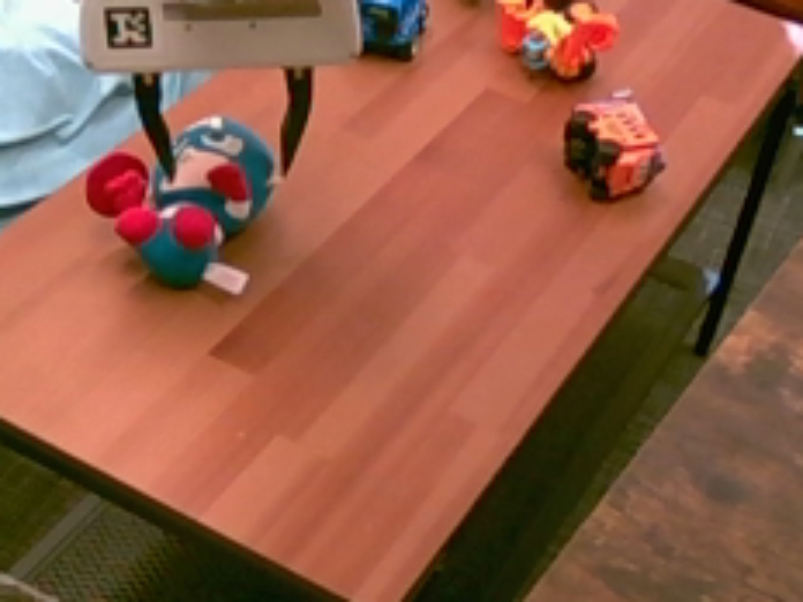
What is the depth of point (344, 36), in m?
0.968
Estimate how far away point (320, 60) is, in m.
0.981
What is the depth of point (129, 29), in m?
0.948
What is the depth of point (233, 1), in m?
0.930
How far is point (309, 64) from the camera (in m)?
0.982
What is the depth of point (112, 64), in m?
0.965
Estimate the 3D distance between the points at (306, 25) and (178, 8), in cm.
9.0
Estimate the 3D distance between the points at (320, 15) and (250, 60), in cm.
6.0
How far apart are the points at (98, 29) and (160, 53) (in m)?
0.046
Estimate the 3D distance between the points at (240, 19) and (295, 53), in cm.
4.6
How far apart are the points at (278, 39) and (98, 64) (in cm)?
12.8
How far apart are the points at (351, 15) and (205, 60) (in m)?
0.109
